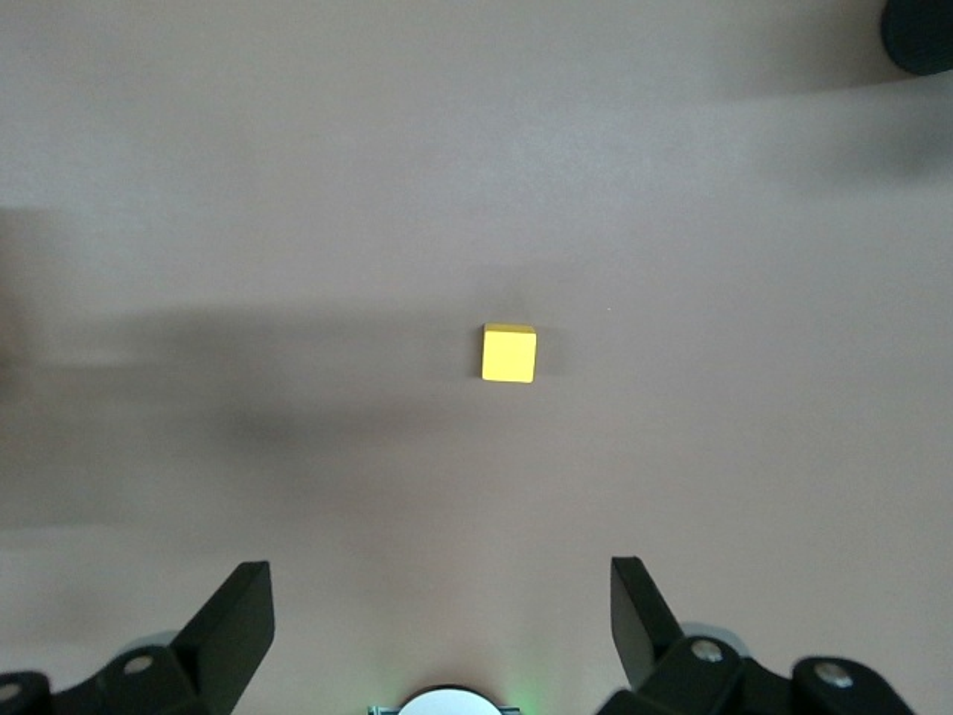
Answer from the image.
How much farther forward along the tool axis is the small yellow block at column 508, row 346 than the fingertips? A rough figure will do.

About 40 cm

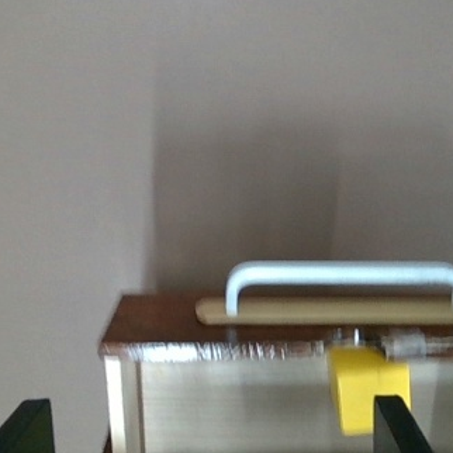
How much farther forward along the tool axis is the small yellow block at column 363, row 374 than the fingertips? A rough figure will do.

About 19 cm

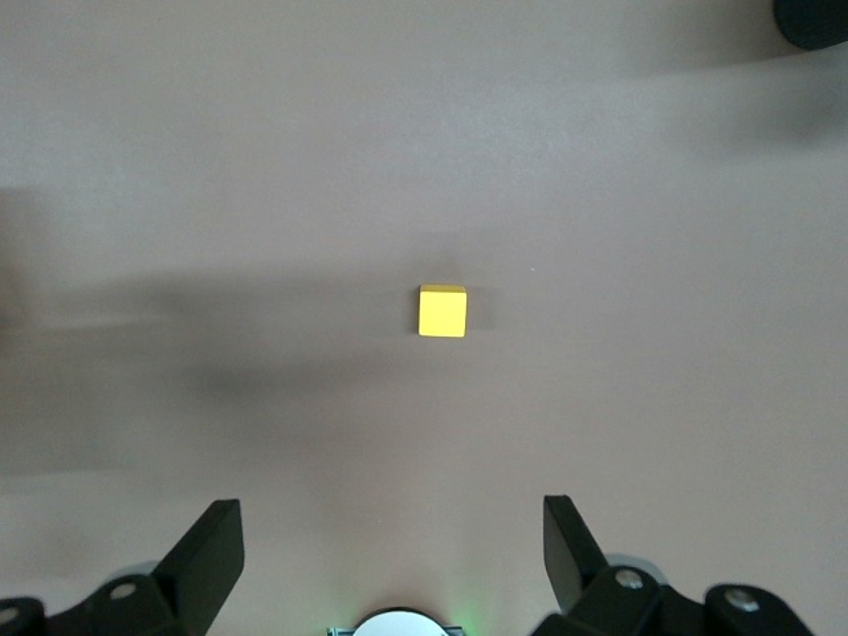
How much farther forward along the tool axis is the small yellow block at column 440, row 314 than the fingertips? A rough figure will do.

About 39 cm

